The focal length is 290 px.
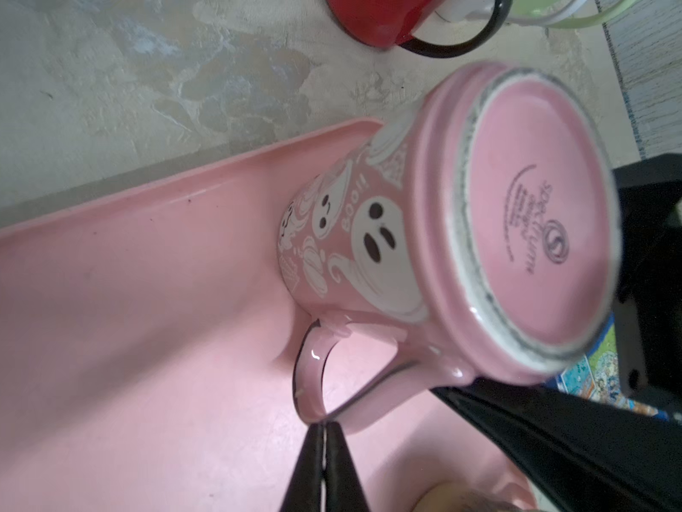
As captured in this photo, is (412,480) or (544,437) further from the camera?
(412,480)

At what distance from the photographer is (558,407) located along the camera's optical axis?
8.2cm

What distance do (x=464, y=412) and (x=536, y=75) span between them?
102mm

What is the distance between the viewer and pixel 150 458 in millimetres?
130

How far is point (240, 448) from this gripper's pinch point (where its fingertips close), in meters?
0.084

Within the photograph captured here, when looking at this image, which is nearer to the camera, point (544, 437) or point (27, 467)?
point (544, 437)

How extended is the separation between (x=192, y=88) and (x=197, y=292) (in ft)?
0.335

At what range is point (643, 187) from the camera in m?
0.114

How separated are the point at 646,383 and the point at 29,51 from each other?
285 mm

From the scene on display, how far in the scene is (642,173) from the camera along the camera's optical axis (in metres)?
0.117

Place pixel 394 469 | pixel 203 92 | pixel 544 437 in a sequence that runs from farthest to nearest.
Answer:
1. pixel 394 469
2. pixel 203 92
3. pixel 544 437

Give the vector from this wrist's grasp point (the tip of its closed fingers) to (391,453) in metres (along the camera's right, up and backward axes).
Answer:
(0.038, -0.071, -0.095)

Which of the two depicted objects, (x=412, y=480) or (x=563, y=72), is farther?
(x=563, y=72)

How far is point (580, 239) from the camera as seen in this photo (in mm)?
88

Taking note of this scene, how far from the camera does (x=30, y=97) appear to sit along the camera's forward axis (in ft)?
0.383

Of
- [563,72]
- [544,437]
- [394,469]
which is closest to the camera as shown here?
[544,437]

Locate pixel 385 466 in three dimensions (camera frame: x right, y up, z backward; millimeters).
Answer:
(28, -125, -188)

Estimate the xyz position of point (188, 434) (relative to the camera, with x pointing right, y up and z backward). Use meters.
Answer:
(-0.075, -0.081, -0.137)

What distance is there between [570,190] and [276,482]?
0.181m

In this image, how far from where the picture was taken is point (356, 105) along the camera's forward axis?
198 mm

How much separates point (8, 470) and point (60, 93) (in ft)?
0.491

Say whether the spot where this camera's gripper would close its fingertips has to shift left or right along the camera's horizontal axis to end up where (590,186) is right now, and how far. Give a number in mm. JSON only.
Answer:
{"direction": "right", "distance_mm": 83}

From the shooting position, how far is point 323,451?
0.077 m

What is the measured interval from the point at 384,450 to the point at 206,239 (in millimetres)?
163

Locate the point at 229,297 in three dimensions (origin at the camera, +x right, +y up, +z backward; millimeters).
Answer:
(-60, -20, -149)

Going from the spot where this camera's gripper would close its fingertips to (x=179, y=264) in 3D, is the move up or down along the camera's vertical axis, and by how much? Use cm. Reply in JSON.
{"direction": "up", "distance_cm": 4.4}

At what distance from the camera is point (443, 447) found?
0.691ft
